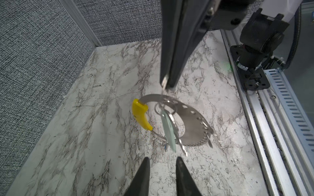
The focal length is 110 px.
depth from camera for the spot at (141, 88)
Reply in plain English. The camera is separated from the spot at (141, 88) by 43.3 cm.
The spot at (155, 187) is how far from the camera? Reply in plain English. The spot at (155, 187) is at a depth of 26.8 cm.
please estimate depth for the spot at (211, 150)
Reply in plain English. From the lens, the spot at (211, 150) is about 28.4 cm away.
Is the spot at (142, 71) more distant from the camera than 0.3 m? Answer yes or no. Yes.
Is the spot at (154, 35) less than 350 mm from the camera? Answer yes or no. No.
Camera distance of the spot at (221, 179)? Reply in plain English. The range from the camera to the spot at (221, 179) is 25.1 cm.
